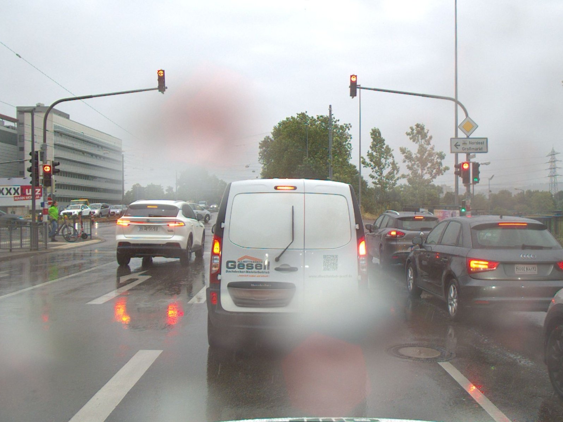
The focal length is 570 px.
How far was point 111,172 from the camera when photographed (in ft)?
46.3

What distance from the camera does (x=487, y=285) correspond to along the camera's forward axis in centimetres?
697

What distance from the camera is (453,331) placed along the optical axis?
24.0 feet

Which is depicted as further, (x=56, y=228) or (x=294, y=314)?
(x=56, y=228)

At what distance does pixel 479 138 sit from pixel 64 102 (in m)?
16.8

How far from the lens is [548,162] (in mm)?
21928

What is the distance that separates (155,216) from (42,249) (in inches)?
297

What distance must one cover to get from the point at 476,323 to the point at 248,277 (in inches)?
129

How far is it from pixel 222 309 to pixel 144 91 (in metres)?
18.9

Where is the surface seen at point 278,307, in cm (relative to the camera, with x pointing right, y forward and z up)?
(-3, 570, -93)

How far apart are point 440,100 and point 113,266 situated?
14.9 m

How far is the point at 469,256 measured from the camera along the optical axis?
7.36 m

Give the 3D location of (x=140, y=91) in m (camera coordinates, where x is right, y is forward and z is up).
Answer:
(-5.68, 23.09, 4.57)

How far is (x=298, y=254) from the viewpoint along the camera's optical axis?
5748 millimetres

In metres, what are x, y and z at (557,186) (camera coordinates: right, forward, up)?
(10.78, 21.81, 0.90)

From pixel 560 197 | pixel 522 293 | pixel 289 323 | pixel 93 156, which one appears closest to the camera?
pixel 289 323

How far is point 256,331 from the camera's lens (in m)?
5.67

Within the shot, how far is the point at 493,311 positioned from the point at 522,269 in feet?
2.10

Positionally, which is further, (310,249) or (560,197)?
(560,197)

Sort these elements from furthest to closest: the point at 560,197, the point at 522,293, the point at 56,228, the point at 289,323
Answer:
the point at 56,228, the point at 560,197, the point at 522,293, the point at 289,323

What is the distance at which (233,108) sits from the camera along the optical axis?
5657 millimetres

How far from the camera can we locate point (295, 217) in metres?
5.77

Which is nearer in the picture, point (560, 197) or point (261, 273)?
point (261, 273)
